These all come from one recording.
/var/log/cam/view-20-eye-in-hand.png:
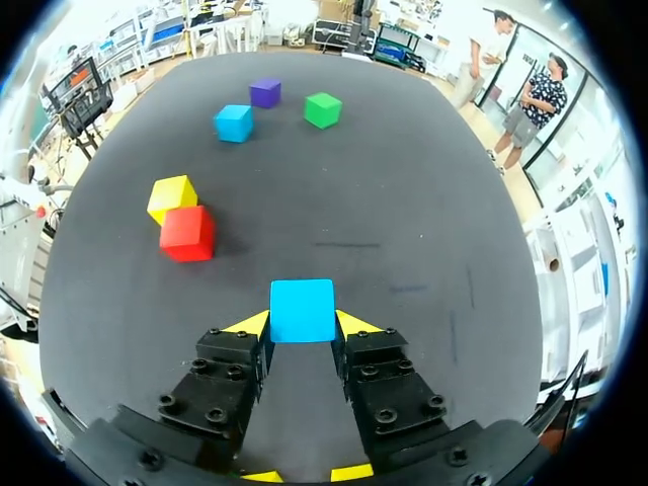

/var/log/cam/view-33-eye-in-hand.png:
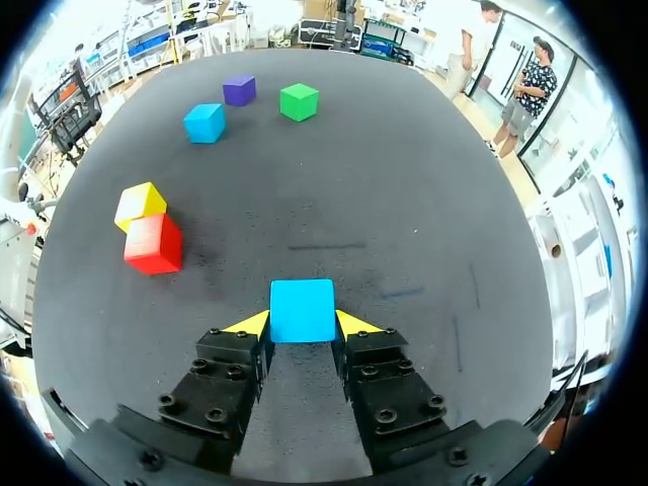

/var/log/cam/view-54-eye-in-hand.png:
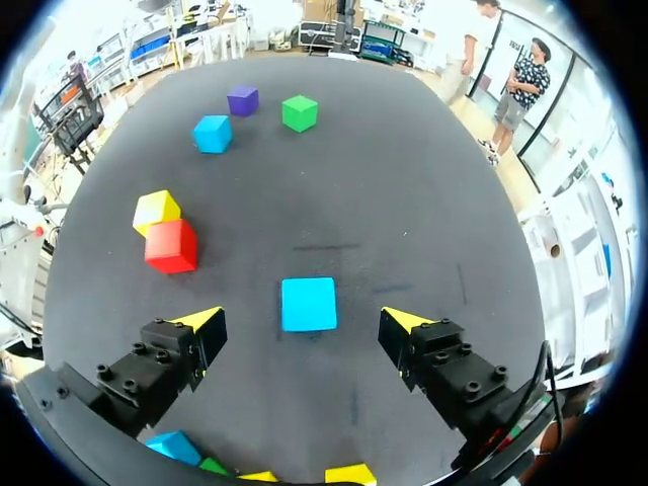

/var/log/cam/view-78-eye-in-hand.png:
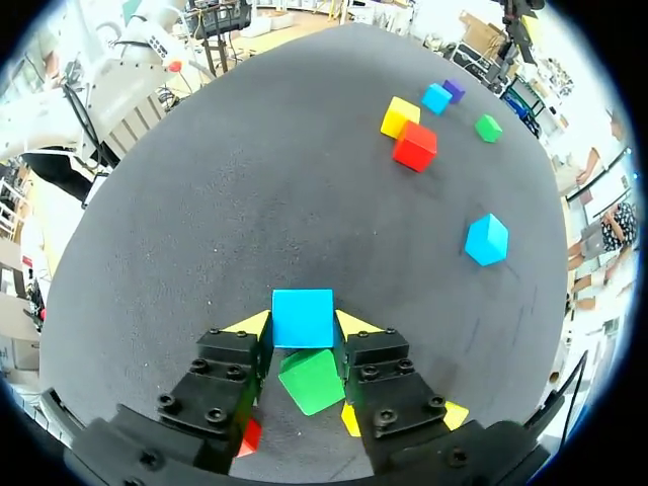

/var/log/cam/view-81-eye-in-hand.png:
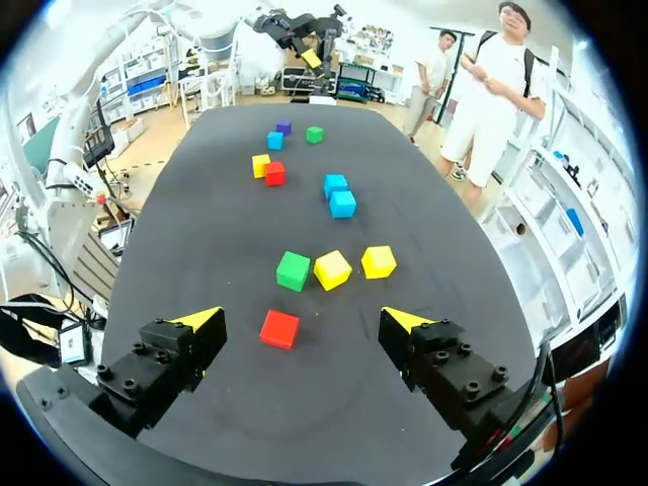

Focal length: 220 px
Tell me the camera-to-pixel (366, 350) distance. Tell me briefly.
About 20.5 cm from the camera.
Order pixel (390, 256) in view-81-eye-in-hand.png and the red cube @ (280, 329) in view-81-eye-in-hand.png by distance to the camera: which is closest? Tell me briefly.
The red cube @ (280, 329) in view-81-eye-in-hand.png.
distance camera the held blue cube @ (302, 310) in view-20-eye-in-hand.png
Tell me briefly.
About 9.6 cm from the camera.
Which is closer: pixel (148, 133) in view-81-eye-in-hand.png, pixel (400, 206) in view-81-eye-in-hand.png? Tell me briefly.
Going with pixel (400, 206) in view-81-eye-in-hand.png.
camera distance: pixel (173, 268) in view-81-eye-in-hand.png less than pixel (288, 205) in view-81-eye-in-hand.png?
yes
